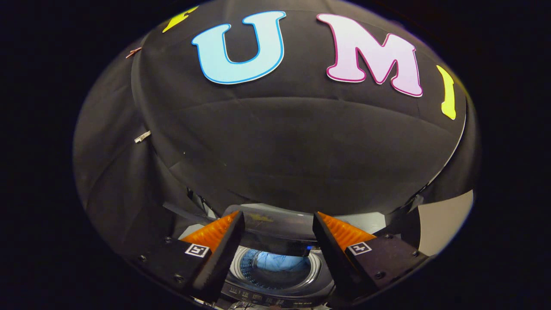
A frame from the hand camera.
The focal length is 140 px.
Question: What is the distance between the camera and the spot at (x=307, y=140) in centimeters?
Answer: 47.1 cm.

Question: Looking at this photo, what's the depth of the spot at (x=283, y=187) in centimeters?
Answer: 70.8 cm.

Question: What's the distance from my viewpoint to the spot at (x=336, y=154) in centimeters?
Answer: 48.8 cm.

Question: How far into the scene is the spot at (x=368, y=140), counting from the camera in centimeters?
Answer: 41.3 cm.

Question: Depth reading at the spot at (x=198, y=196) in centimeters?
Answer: 106.3 cm.

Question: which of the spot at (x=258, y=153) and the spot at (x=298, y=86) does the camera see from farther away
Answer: The spot at (x=258, y=153).

